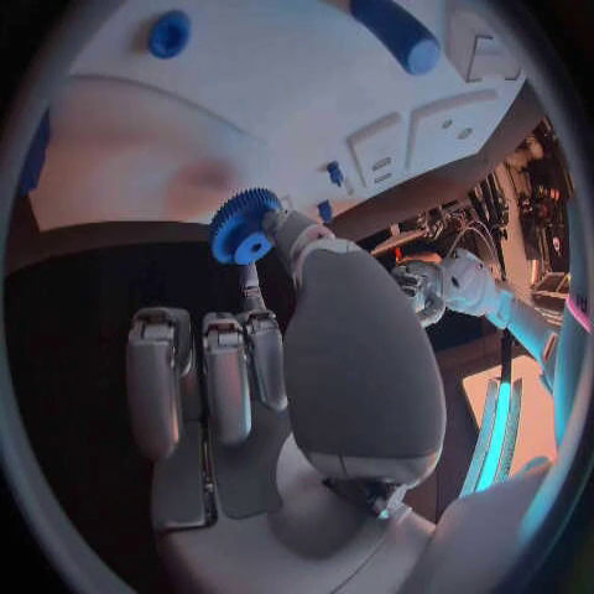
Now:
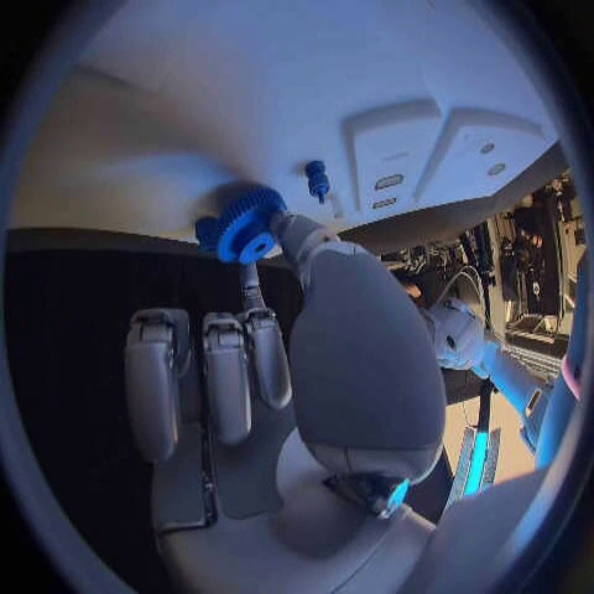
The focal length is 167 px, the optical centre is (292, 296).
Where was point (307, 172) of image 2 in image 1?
[328, 169]
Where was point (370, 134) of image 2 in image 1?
[362, 142]
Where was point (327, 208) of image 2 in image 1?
[343, 189]
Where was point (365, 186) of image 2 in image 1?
[366, 169]
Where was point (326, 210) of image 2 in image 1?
[342, 191]
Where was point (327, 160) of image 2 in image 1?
[339, 160]
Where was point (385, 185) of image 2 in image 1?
[379, 166]
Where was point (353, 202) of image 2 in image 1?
[360, 182]
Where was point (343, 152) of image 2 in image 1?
[348, 154]
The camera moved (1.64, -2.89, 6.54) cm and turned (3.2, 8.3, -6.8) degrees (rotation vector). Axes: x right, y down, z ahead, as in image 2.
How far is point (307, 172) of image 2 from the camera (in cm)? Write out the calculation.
In image 1: (328, 169)
Lens distortion: too large to triangulate
Depth ≈ 9.5 cm
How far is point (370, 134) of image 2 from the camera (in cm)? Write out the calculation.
In image 1: (362, 142)
Lens distortion: too large to triangulate
Depth ≈ 6.4 cm
